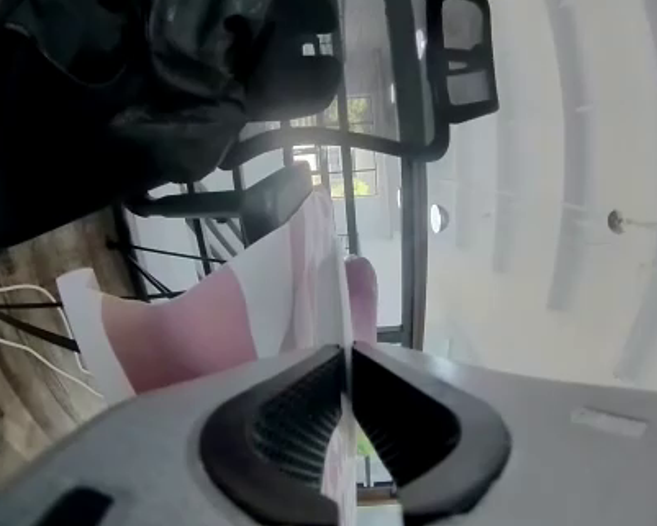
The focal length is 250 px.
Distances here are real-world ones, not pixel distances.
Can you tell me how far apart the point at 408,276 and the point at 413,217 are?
210mm

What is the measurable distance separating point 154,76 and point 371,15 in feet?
1.604

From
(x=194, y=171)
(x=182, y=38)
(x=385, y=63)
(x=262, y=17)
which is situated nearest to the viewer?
(x=182, y=38)

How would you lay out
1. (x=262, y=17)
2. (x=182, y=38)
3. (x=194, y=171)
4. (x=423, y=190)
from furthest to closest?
1. (x=423, y=190)
2. (x=194, y=171)
3. (x=262, y=17)
4. (x=182, y=38)

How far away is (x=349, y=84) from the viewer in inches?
18.54

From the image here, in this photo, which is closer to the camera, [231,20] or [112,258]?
[231,20]

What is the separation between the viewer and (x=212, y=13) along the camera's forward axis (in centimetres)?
18.9

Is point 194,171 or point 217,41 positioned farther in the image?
point 194,171

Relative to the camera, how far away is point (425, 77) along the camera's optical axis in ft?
1.520

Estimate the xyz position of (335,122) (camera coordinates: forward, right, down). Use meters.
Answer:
(0.499, 0.013, -0.315)

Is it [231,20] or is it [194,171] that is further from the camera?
[194,171]

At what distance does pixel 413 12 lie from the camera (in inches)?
15.29

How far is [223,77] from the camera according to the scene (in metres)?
0.266

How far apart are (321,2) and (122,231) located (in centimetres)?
94.3

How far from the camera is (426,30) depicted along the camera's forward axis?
417 mm

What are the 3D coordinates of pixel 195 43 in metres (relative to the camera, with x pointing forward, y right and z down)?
(0.205, -0.161, -0.253)

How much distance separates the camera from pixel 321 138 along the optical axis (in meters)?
0.501

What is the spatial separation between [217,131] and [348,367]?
38.4cm

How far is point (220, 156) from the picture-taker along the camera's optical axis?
1.244 feet

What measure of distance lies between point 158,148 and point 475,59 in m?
0.713

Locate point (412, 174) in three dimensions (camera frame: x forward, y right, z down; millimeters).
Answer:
(696, 255, -266)

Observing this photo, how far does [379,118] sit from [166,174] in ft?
1.507

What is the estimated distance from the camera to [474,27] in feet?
1.278
